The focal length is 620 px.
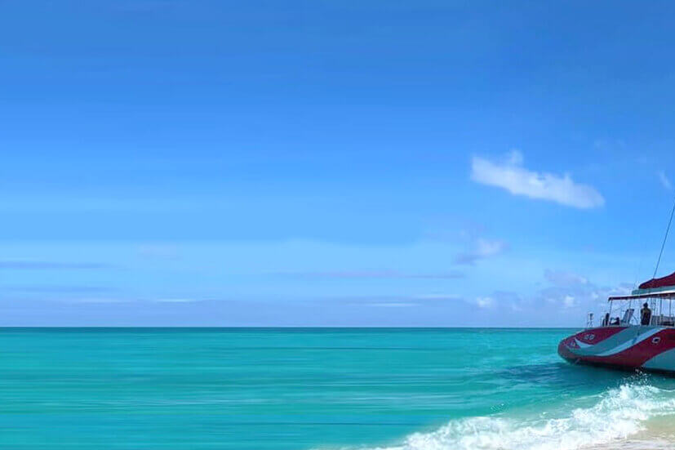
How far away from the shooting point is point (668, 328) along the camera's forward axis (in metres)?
21.2

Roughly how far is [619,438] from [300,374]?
2073cm

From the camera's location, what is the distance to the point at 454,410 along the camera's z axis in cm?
1605

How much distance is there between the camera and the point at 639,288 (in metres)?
25.8

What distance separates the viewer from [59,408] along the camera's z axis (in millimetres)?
19383

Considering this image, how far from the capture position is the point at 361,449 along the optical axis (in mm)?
10806

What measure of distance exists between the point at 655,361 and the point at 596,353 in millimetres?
4542

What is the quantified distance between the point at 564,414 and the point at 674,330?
9.37 m

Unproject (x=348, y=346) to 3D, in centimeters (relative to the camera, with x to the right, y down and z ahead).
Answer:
(143, 1382, 6936)

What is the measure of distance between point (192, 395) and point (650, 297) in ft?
62.4

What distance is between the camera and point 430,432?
41.0 feet

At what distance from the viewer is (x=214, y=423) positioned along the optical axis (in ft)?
49.3

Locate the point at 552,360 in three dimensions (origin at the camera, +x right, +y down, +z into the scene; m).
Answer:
(14.10, 8.95, 38.58)

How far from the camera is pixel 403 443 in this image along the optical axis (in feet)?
36.8

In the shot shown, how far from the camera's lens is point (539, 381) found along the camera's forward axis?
23883mm

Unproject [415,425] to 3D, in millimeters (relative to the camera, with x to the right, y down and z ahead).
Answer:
(1785, 4556, 13585)
